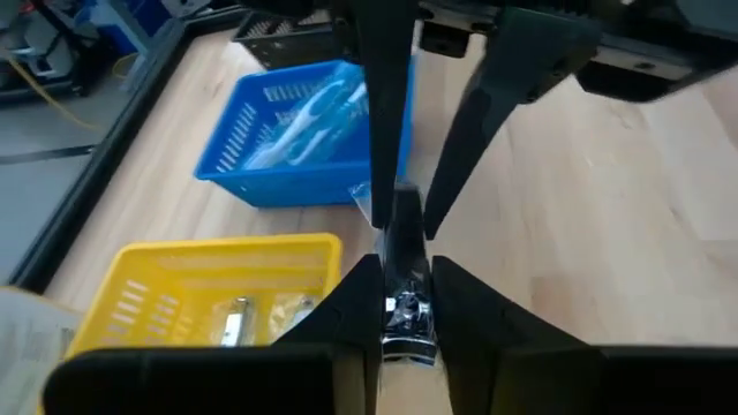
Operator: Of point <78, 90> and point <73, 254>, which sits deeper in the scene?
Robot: point <78, 90>
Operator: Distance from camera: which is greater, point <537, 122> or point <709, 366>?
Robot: point <537, 122>
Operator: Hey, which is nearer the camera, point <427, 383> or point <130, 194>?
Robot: point <427, 383>
